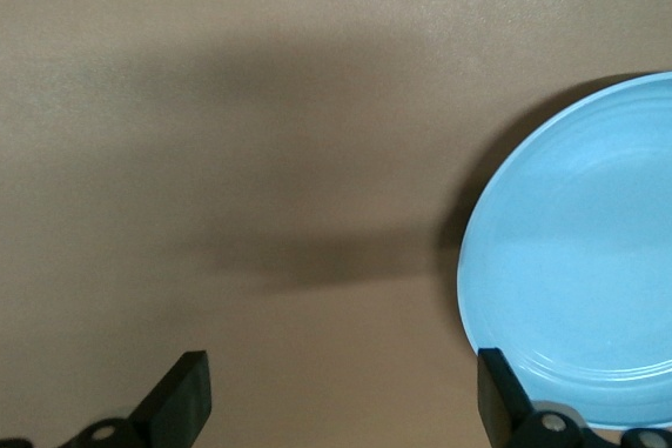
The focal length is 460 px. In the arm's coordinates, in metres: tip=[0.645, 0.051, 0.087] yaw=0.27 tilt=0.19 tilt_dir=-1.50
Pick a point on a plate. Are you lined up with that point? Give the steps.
Plate: at (603, 259)
Spot straight below the gripper: (359, 249)
Error right in the picture ≈ 0.132 m
Error up in the picture ≈ -0.004 m
Picture right, in the arm's axes = (cos(yaw), sin(yaw)) = (cos(0.27), sin(0.27)) = (0.964, 0.267)
Picture up, in the arm's axes = (-sin(yaw), cos(yaw)) = (-0.267, 0.964)
Move = error right × picture right + error up × picture up = 0.132 × (0.964, 0.267) + (-0.004) × (-0.267, 0.964) = (0.128, 0.031) m
New position = tip + move = (0.645, 0.051) + (0.128, 0.031) = (0.773, 0.082) m
Distance to move = √(0.128² + 0.031²) = 0.132 m
Lined up (within 0.02 m)? 0.132 ≥ 0.02, so no
